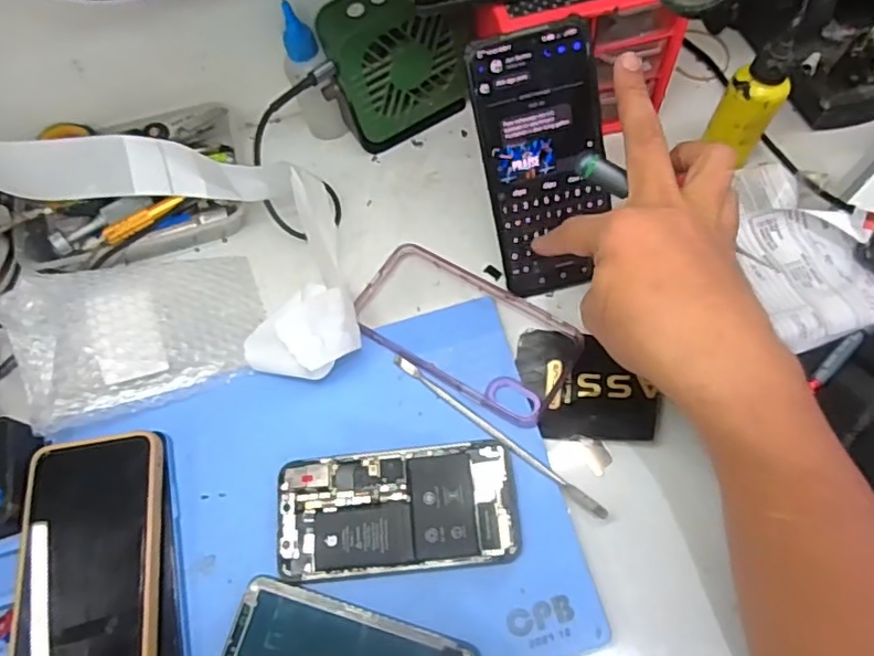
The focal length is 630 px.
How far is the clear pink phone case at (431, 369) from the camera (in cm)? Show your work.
Edges: (372, 277), (562, 385)
Real span across the view ≈ 14.6 cm
Span in the image = √((562 - 372)² + (385 - 277)²) = 219 px
Depth = focal length × real span / span in the image = 630 × 14.6 / 219 = 42.0 cm
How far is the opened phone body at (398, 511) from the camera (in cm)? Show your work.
Edges: (277, 524), (516, 499)
Real span across the view ≈ 14.4 cm
Span in the image = √((516 - 277)² + (524 - 499)²) = 240 px
Depth = focal length × real span / span in the image = 630 × 14.4 / 240 = 37.8 cm
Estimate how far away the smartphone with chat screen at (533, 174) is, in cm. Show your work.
Edges: (522, 31), (573, 286)
Real span across the view ≈ 16.7 cm
Span in the image = √((573 - 522)² + (286 - 31)²) = 260 px
Depth = focal length × real span / span in the image = 630 × 16.7 / 260 = 40.5 cm
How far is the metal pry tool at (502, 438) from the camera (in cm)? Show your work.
Edges: (394, 360), (606, 518)
Real span across the view ≈ 16.3 cm
Span in the image = √((606 - 394)² + (518 - 360)²) = 264 px
Depth = focal length × real span / span in the image = 630 × 16.3 / 264 = 38.9 cm
